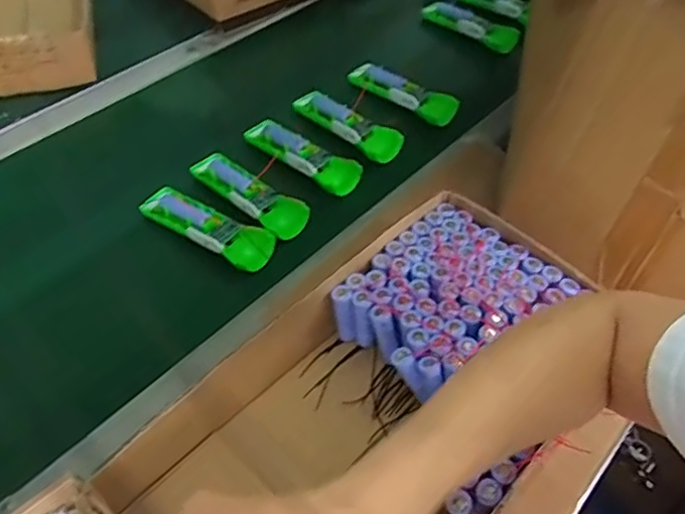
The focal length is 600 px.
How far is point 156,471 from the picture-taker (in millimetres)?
475

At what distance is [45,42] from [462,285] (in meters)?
0.610

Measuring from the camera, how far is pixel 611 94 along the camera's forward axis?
50.7 cm

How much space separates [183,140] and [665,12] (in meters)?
0.885

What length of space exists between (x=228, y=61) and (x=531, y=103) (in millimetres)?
645

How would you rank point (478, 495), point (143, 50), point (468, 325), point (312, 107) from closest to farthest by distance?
point (478, 495)
point (468, 325)
point (312, 107)
point (143, 50)

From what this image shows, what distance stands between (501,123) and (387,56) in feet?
1.481

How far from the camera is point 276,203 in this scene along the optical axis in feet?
2.165

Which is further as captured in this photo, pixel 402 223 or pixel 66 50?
pixel 66 50

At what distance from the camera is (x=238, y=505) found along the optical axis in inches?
10.19

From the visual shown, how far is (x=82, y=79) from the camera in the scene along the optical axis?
31.87 inches

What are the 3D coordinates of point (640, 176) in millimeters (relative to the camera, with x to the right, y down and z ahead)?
(263, -71, 530)

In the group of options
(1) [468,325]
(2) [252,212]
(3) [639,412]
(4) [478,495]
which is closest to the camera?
(3) [639,412]

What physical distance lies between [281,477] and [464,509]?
147mm

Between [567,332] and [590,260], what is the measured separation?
305mm

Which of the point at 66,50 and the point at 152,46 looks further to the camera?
the point at 152,46

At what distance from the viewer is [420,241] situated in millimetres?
552

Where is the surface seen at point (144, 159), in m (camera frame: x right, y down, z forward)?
(-0.376, -0.185, 1.139)

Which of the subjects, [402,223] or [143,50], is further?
[143,50]

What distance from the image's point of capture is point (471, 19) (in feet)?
2.860

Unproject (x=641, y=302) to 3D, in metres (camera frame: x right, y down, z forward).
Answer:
(0.185, 0.028, 0.371)

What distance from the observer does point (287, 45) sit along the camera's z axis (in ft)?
3.456

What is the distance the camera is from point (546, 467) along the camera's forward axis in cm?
49.2
